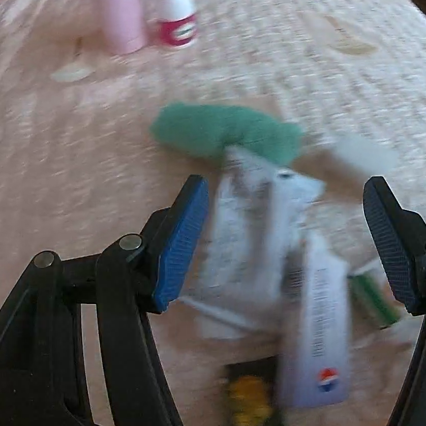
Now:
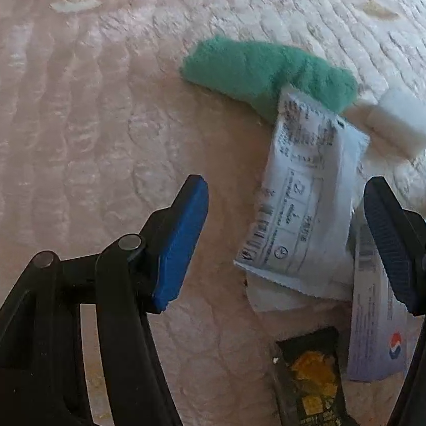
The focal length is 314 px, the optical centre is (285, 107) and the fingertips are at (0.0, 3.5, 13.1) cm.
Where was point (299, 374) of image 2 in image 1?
[234, 394]
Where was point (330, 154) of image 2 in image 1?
[265, 206]
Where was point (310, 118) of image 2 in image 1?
[249, 174]
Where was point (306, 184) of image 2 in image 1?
[244, 233]
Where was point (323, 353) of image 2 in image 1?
[260, 378]
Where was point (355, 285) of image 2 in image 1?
[287, 322]
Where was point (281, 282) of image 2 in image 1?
[222, 316]
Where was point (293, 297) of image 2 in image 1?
[232, 329]
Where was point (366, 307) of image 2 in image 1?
[298, 342]
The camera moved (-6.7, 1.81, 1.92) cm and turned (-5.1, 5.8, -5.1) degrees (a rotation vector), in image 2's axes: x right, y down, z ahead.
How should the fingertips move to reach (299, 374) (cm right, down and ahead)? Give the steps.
In image 1: (234, 394)
Lens distortion: too large to triangulate
Estimated depth ≈ 12.2 cm
Right of the camera ≈ 0.8 cm
Down from the camera ≈ 14.2 cm
Offset = (right, down, depth) - fingertips = (0.8, 14.2, 12.2) - (0.0, 3.5, 13.1) = (0.8, 10.7, -0.9) cm
Would closing now pinch that exact spot? no
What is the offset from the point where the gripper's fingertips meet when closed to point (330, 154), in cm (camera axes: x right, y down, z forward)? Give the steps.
In image 1: (265, 206)
Lens distortion: small
Without the rotation = (265, 206) rotated by (5.1, -5.8, 5.1) degrees = (226, 174)
Parallax in x = 226 - 330 = -104 px
Pixels from centre = 226 - 285 = -59 px
Depth = (focal length * move right - pixels from centre * move ahead) / parallax = (314 * (-6.7) - (-59) * 1.92) / (-104) = (-2103.8 - (-113.28)) / (-104) = -1990.52 / (-104) = 19.1 cm
Right of the camera = (x - centre x) * depth / focal length = (330 - 285) * 19.1 / 314 = 2.7 cm
Down from the camera = (y - centre y) * depth / focal length = (154 - 107) * 19.1 / 314 = 2.9 cm
Offset = (right, down, depth) - fingertips = (2.7, 2.9, 19.1) - (0.0, 3.5, 13.1) = (2.7, -0.6, 6.0) cm
Would closing now pinch that exact spot? no
